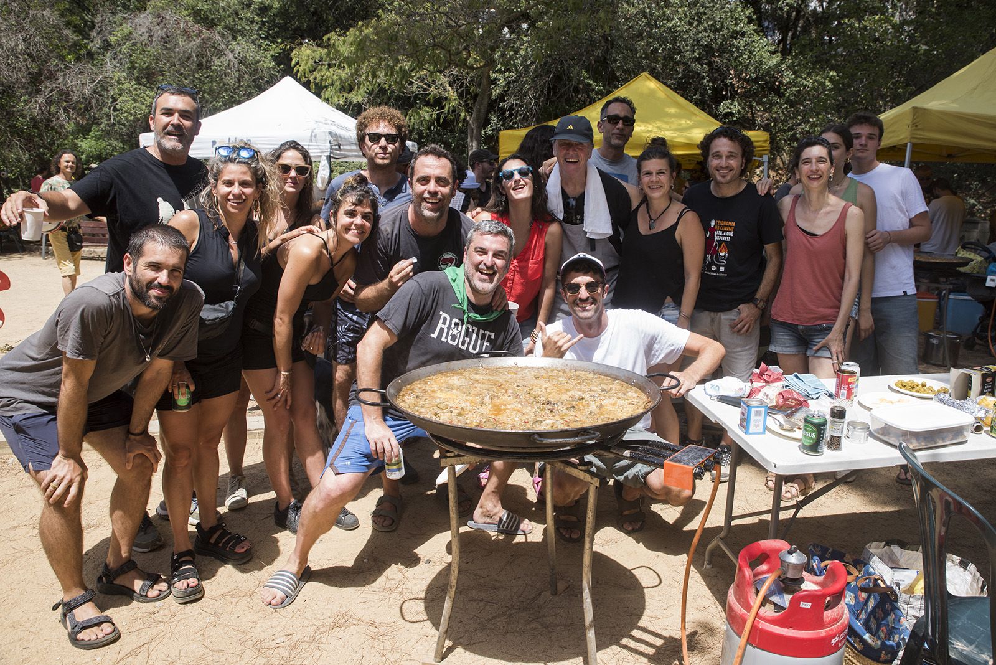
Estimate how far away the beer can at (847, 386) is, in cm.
303.7
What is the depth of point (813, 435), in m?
2.52
